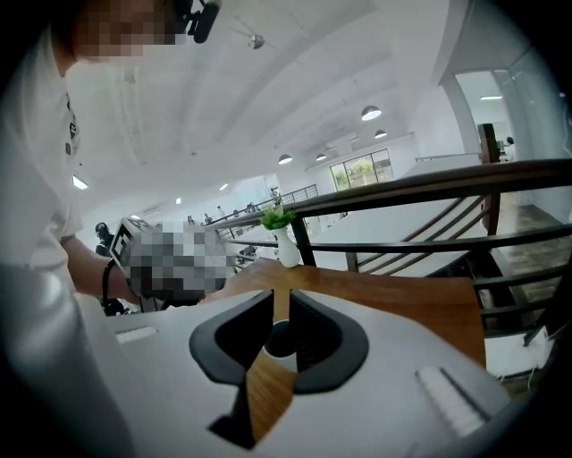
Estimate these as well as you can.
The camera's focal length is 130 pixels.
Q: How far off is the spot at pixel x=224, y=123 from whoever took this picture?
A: The depth is 3.49 m.
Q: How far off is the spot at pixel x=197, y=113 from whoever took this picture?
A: The depth is 2.57 m.
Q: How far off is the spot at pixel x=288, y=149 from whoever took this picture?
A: The depth is 6.00 m.
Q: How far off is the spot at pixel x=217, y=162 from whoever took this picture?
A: The depth is 4.45 m.
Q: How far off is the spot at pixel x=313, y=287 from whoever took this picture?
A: The depth is 0.50 m.
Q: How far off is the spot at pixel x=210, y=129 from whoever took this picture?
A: The depth is 3.44 m.
